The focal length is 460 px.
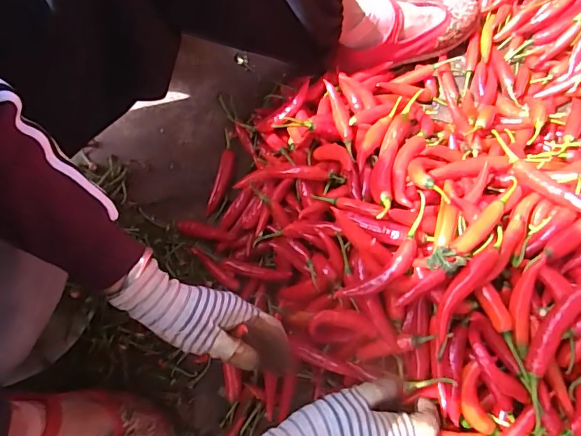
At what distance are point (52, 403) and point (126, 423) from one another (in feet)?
0.276

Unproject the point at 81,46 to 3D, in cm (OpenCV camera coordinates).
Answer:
(-28.4, -23.4, 62.7)

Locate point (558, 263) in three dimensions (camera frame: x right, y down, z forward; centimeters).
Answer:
(26.6, 4.5, 44.7)

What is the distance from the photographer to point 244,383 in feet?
1.756

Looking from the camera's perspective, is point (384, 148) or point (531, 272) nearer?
point (531, 272)

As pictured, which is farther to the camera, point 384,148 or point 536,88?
point 536,88

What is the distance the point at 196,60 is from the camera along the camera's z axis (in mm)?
686

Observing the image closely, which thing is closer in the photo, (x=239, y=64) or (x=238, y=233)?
(x=238, y=233)

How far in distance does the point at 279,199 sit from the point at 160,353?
236mm

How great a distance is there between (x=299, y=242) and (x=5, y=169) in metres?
0.304

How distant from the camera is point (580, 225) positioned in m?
0.438

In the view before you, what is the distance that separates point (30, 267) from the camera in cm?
48.6

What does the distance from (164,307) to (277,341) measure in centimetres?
11.4

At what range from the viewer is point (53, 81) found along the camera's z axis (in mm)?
660

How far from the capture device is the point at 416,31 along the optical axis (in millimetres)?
627

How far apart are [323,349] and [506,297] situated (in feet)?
0.671

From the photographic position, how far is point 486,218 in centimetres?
43.8

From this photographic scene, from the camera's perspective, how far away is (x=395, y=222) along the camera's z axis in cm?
46.3

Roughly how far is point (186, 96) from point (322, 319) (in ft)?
1.317

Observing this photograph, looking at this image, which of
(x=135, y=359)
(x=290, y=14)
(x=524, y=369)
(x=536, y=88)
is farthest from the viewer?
(x=536, y=88)

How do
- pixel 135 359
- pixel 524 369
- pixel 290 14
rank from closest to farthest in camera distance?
pixel 524 369
pixel 290 14
pixel 135 359

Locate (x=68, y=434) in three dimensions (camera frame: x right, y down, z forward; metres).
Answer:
(-0.232, 0.227, 0.490)

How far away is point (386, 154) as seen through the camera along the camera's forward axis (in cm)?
52.1
